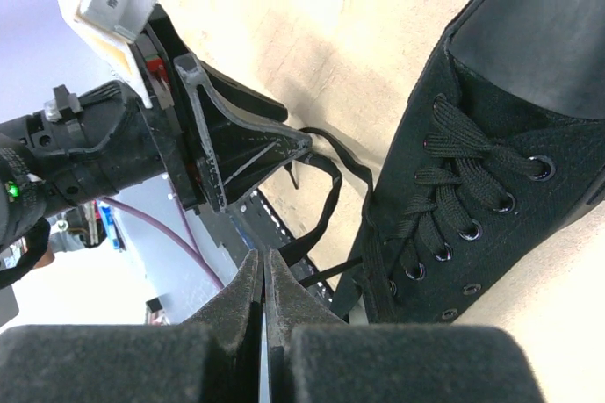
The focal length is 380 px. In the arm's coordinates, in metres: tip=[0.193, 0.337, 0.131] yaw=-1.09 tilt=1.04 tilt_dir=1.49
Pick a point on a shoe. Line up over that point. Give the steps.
Shoe: at (510, 155)
Where the gripper would land: (393, 211)
Gap right in the picture ≈ 0.050 m
Gap up in the picture ≈ 0.040 m
Picture right, in the arm's axes = (cos(yaw), sin(yaw)) = (cos(-1.09), sin(-1.09)) = (0.462, -0.887)
Picture up, in the arm's axes = (-sin(yaw), cos(yaw)) = (0.887, 0.462)
Move = gap right × picture right + gap up × picture up = 0.050 × (0.462, -0.887) + 0.040 × (0.887, 0.462) = (0.059, -0.026) m
New position = tip + move = (0.193, 0.337) + (0.059, -0.026) = (0.252, 0.311) m
Length of the move = √(0.059² + (-0.026)²) = 0.064 m
Lined up already (within 0.02 m)? 0.064 ≥ 0.02, so no
